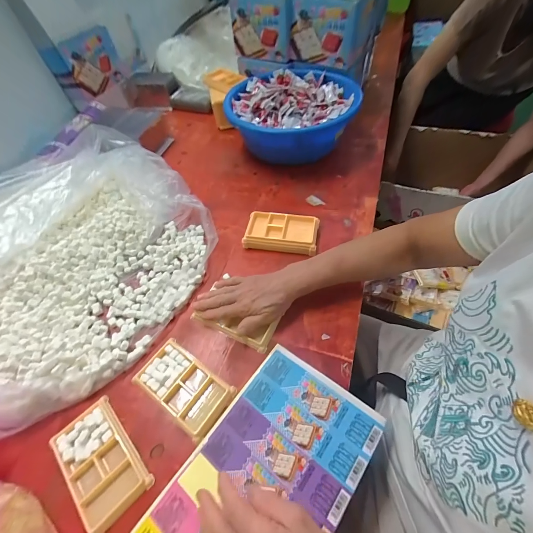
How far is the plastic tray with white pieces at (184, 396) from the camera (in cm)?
40.4
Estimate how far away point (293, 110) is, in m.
0.651
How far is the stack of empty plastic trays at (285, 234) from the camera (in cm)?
54.9
